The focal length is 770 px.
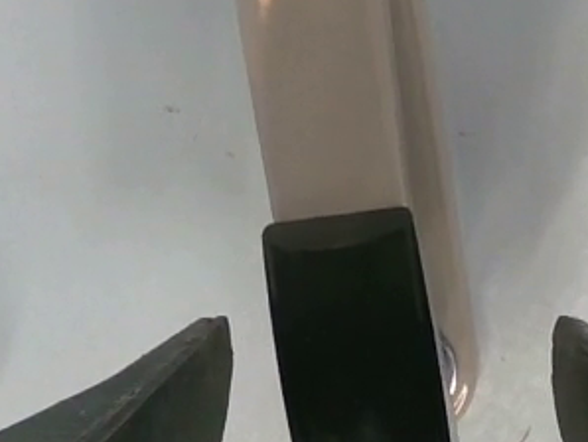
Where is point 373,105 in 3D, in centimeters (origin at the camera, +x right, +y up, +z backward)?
(1.3, 1.8, -12.3)

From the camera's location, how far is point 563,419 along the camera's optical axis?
0.13m

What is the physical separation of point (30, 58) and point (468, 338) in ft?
0.39

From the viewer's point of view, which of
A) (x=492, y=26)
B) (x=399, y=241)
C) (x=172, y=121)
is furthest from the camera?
(x=172, y=121)

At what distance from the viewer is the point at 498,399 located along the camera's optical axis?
0.18m

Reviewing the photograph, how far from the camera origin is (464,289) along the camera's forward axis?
0.17 metres

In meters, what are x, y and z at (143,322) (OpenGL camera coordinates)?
(-0.036, -0.025, -0.195)

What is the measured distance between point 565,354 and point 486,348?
51 millimetres

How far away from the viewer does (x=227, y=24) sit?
0.17 meters

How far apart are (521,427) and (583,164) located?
0.07 m

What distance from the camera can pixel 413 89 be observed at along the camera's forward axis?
160 millimetres

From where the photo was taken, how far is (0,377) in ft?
0.68

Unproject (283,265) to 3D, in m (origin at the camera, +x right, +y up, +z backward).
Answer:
(-0.001, -0.007, -0.126)

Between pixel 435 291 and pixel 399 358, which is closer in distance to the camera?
pixel 399 358

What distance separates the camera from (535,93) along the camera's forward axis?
159mm

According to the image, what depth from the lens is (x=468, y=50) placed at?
160 millimetres

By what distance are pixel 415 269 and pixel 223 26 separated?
7.6 cm

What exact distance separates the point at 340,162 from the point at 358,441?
0.150 ft

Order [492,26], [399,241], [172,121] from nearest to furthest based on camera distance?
[399,241] → [492,26] → [172,121]

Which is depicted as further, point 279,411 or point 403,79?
point 279,411

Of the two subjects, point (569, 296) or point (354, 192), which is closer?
point (354, 192)

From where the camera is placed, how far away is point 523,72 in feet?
0.52
